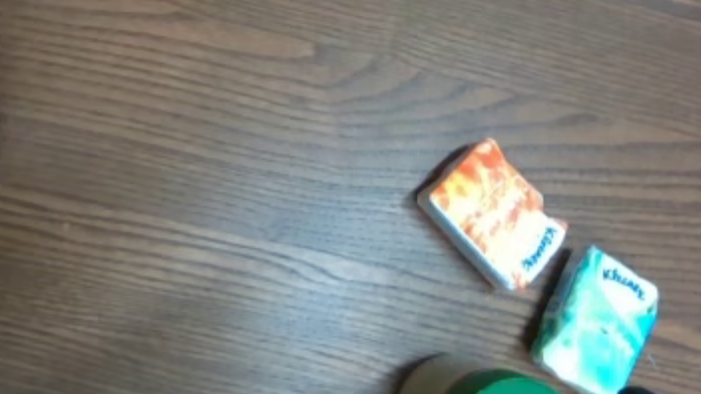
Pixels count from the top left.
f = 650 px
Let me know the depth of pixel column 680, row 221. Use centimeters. about 43.3 centimeters
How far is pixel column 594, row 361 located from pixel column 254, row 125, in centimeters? about 23.3 centimeters
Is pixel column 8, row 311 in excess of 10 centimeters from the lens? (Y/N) Y
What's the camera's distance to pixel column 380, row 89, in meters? about 0.398 meters
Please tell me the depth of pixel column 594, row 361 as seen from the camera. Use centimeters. about 37.5 centimeters
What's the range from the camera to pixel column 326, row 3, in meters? about 0.398 meters
